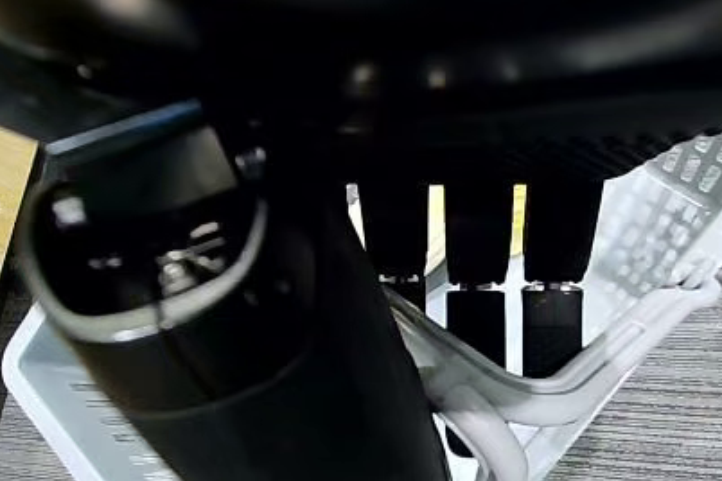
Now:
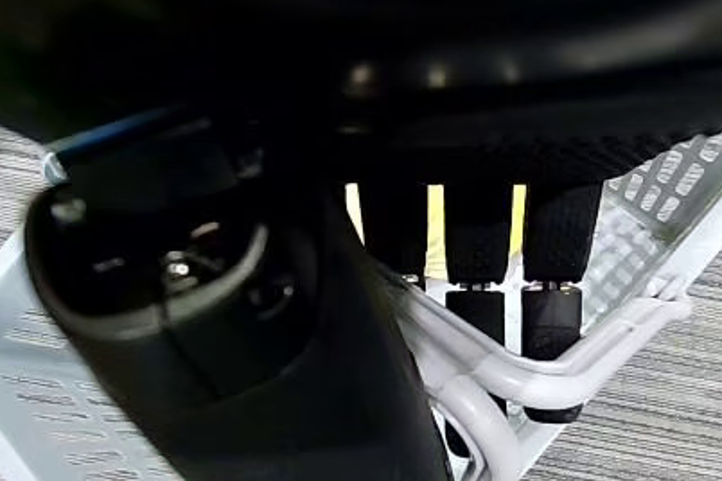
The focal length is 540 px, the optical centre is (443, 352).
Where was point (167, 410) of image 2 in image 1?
on the gripper
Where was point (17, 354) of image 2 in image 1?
hidden
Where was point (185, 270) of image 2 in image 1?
on the gripper
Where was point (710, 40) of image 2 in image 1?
on the gripper
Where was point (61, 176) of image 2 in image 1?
on the gripper
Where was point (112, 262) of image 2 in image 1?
on the gripper
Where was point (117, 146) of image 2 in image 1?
on the gripper
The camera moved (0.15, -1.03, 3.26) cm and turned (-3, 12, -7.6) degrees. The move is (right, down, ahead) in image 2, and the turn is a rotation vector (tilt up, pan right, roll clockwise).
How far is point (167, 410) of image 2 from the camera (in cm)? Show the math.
Same point in image 1: it moves with the camera, so can't triangulate
Depth ≈ 5.5 cm
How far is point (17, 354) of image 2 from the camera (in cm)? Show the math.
Same point in image 1: hidden, so can't triangulate
Depth ≈ 28.2 cm
